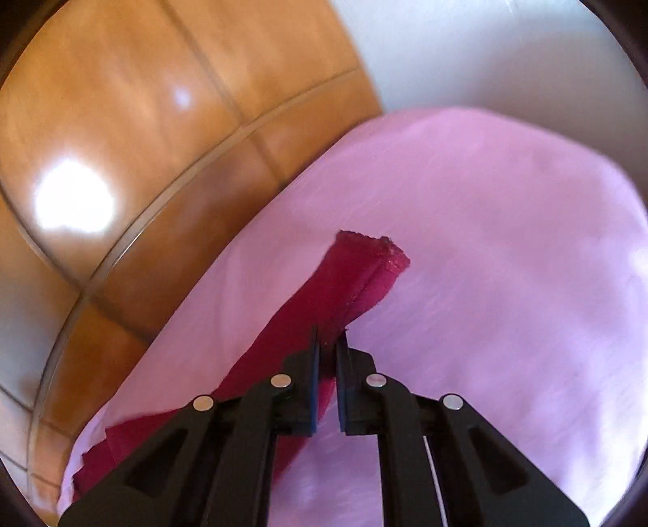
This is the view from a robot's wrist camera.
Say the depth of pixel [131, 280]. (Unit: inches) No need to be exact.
I'd estimate 14 inches.
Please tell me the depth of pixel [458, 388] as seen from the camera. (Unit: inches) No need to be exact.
Close to 4 inches.
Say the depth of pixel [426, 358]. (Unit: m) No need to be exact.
0.12 metres or so.
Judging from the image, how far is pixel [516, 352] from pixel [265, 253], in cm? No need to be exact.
Around 23 centimetres.
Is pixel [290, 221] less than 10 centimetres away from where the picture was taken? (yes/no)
no
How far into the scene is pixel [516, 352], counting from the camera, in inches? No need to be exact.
Roughly 4 inches.
